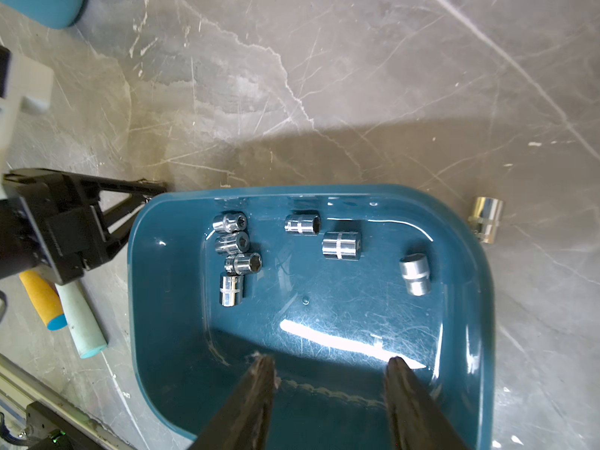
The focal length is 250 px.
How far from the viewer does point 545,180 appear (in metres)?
0.142

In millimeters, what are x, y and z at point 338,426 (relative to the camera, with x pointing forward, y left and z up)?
(183, -29, -138)

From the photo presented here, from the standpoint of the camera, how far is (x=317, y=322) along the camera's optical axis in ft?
0.692

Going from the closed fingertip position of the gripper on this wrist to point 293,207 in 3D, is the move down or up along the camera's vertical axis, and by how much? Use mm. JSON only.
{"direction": "up", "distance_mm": 64}

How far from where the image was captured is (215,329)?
10.10 inches

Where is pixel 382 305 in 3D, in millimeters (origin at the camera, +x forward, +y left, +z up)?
(187, -63, -57)

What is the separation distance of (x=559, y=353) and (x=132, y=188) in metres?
0.350

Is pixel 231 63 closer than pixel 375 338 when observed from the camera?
No

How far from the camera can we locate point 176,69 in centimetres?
27.2

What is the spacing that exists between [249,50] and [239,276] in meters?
0.190

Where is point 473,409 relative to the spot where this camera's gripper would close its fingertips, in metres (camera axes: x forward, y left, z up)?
(0.018, -0.073, -0.030)

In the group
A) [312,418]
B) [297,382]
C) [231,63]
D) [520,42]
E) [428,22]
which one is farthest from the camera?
[231,63]

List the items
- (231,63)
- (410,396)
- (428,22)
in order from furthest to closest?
(231,63), (428,22), (410,396)

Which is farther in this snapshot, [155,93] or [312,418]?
[155,93]

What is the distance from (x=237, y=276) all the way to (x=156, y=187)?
5.11 inches

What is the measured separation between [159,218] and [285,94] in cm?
13.9

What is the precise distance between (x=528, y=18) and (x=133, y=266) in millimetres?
312

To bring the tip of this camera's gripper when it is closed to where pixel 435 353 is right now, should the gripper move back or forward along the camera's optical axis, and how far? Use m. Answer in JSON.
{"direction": "forward", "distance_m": 0.077}

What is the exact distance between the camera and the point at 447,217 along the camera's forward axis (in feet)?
0.361

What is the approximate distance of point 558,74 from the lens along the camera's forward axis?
0.138 meters

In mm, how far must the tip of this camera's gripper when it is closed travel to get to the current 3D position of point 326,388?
136

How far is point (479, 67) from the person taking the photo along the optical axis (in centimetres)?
15.6

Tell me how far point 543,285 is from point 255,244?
0.693ft

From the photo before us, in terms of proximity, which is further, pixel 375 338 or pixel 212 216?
pixel 212 216

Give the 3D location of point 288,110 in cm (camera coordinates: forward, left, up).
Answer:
(21.8, 0.9, 9.1)

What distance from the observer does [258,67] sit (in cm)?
22.9

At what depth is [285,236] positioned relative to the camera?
220 mm
